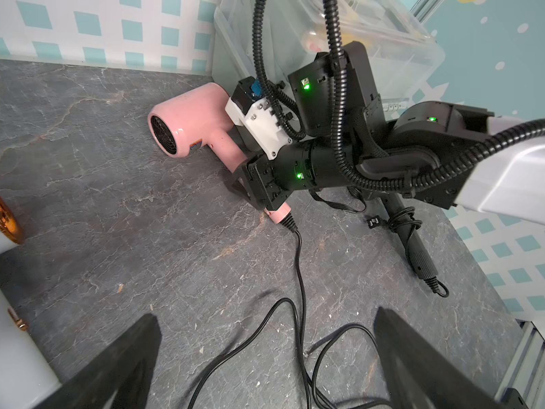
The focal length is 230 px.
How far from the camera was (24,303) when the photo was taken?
21.2 cm

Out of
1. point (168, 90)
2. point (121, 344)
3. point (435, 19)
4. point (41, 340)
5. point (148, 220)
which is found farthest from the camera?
point (435, 19)

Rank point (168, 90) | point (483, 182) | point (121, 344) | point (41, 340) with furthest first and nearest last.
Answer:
point (168, 90)
point (41, 340)
point (483, 182)
point (121, 344)

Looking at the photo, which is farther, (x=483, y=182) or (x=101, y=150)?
(x=101, y=150)

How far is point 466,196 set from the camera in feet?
0.596

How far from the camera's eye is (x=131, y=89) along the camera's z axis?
14.23 inches

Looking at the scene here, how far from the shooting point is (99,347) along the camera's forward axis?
22.3cm

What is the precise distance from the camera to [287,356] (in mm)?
296

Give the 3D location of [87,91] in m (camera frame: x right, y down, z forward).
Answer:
(-0.276, -0.158, 0.328)

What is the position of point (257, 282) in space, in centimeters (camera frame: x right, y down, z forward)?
(-2.2, 10.0, 31.9)

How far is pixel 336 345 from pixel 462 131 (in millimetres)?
291

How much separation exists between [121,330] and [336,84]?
11.91 inches

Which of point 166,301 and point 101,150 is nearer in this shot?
point 166,301

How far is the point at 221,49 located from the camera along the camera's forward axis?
37.5 centimetres

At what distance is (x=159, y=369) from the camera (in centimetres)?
23.6

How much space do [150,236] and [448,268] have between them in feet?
1.965

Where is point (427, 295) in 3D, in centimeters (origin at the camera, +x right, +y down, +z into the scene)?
(29.8, 16.4, 45.4)

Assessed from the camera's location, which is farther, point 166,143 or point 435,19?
point 435,19

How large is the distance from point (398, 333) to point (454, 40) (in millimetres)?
759

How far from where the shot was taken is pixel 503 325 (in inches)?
20.28

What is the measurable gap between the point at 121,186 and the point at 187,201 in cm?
8.5

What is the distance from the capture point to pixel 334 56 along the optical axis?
0.570ft

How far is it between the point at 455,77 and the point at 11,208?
87.0 centimetres
